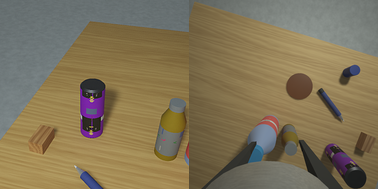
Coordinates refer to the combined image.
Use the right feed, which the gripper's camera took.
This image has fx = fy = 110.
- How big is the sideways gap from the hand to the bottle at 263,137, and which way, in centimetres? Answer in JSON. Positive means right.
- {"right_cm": -3.2}
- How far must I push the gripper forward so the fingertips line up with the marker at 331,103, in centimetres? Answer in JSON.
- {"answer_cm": 21.3}
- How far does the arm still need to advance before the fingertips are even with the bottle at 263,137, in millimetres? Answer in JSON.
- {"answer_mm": 61}
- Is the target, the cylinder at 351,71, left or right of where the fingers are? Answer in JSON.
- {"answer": "right"}
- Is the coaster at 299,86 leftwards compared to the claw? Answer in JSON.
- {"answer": false}
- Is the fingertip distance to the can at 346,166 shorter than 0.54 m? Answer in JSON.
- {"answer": true}
